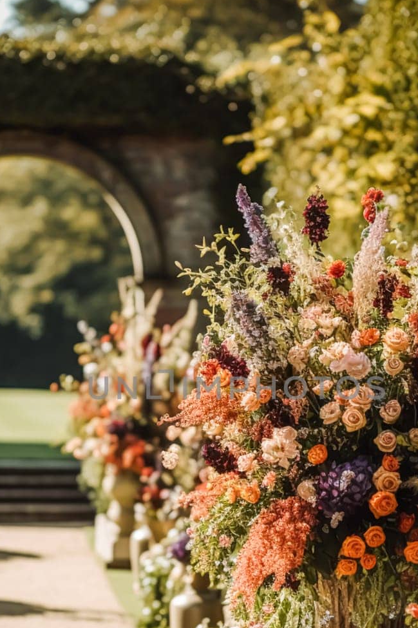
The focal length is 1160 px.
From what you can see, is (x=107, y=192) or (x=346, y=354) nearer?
(x=346, y=354)

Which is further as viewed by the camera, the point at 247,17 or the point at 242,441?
the point at 247,17

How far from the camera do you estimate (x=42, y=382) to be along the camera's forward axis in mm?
32241

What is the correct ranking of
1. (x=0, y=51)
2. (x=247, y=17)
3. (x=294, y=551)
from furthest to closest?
1. (x=247, y=17)
2. (x=0, y=51)
3. (x=294, y=551)

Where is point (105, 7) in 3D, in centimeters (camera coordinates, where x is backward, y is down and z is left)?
(-2405, -621, 209)

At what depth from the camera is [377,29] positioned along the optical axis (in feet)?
24.1

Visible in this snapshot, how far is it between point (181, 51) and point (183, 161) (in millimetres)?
1073

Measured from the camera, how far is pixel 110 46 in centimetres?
1128

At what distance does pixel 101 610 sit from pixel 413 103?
3818 millimetres

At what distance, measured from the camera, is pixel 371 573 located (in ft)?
10.2

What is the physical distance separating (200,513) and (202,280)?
0.67 meters

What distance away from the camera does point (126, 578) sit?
8784 millimetres

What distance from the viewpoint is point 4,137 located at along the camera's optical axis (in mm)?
11548

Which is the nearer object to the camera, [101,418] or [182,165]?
[101,418]

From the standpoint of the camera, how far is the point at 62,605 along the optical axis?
7754 millimetres

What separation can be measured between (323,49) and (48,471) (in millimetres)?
6732

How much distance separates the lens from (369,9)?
25.3 feet

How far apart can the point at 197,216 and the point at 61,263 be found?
14188mm

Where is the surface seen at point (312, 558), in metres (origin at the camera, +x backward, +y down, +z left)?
(-3.11, 0.66, -0.28)

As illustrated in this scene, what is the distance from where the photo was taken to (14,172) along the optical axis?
26.1 metres

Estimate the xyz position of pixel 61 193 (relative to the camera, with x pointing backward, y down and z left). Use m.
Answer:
(-25.94, -2.65, 3.26)

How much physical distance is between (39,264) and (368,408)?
2425 cm

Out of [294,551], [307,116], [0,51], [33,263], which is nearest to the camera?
[294,551]
